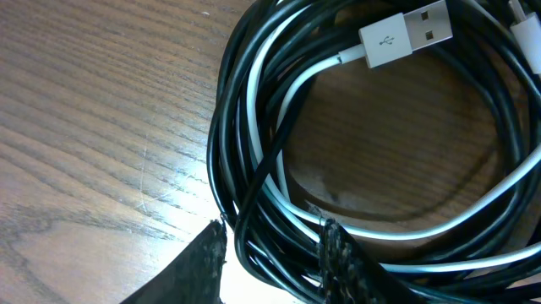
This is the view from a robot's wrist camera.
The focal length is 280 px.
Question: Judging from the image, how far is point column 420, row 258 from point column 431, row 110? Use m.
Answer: 0.060m or so.

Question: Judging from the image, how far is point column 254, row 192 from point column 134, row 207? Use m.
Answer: 0.063m or so.

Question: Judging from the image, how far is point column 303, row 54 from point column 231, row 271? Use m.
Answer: 0.100m or so.

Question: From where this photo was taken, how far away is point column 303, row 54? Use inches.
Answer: I'd estimate 3.9in.

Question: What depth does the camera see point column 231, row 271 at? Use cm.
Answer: Estimated at 12.7cm.

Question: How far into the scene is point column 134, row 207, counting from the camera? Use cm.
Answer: Maybe 12.7cm.

